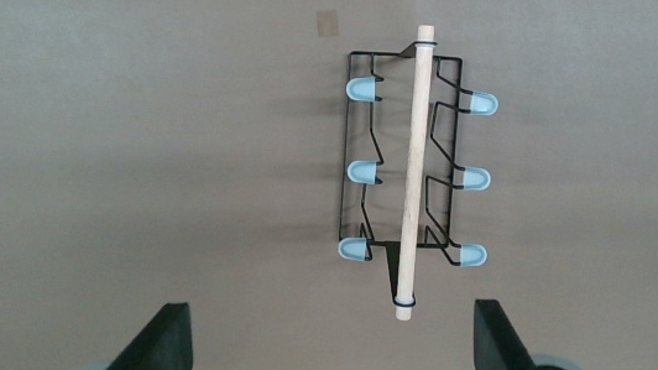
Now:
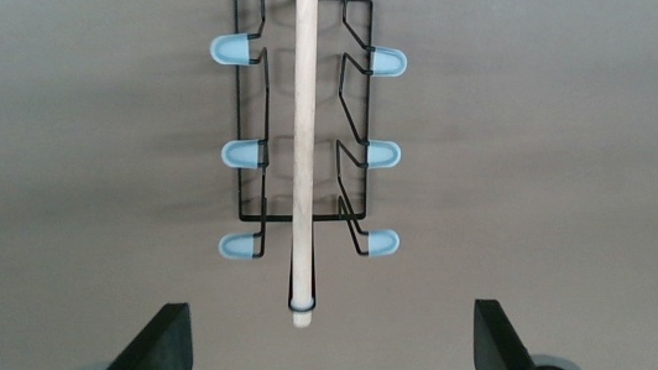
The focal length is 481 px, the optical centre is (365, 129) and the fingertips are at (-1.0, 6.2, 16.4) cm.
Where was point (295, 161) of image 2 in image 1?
[408, 178]
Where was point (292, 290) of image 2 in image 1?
[396, 288]
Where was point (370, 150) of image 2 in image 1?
[465, 174]
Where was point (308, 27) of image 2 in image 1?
[425, 72]
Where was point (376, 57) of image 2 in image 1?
[473, 99]
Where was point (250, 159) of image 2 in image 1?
[369, 176]
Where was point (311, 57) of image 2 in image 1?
[425, 95]
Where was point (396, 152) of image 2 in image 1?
[487, 178]
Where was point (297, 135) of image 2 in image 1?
[410, 156]
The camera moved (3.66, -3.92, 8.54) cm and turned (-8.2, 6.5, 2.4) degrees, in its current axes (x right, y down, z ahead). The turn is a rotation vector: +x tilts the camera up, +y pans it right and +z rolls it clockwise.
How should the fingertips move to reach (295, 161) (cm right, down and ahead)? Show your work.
Same point in image 1: (408, 178)
Lens distortion: small
With the camera's turn undone = (408, 178) rotated by (8.2, -6.5, -2.4) degrees = (354, 108)
Parallax in x = 354 - 295 = 59 px
Pixels from centre = 354 - 365 = -11 px
Depth = (focal length × move right - pixels from centre × move ahead) / parallax = (481 × 3.66 - (-11) × 8.54) / 59 = (1760.46 - (-93.94)) / 59 = 1854.4 / 59 = 31.4 cm
Right of the camera = (x - centre x) × depth / focal length = (295 - 365) × 31.4 / 481 = -4.6 cm
Down from the camera = (y - centre y) × depth / focal length = (161 - 129) × 31.4 / 481 = 2.1 cm
Offset = (right, down, depth) - fingertips = (-4.6, 2.1, 31.4) - (-1.0, 6.2, 16.4) = (-3.6, -4.1, 15.0) cm
Would closing now pinch that exact spot? no
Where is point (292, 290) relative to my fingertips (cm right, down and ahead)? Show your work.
Same point in image 1: (396, 288)
Lens distortion: small
With the camera's turn undone = (396, 288) rotated by (8.2, -6.5, -2.4) degrees = (346, 214)
Parallax in y = 214 - 290 = -76 px
Pixels from centre = 214 - 129 = 85 px
Depth = (focal length × move down - pixels from centre × move ahead) / parallax = (481 × (-3.92) - 85 × 8.54) / (-76) = (-1885.52 - 725.9) / (-76) = -2611.42 / (-76) = 34.4 cm
Right of the camera = (x - centre x) × depth / focal length = (292 - 365) × 34.4 / 481 = -5.2 cm
Down from the camera = (y - centre y) × depth / focal length = (290 - 129) × 34.4 / 481 = 11.5 cm
Offset = (right, down, depth) - fingertips = (-5.2, 11.5, 34.4) - (-1.0, 6.2, 16.4) = (-4.2, 5.3, 18.0) cm
Would closing now pinch that exact spot? no
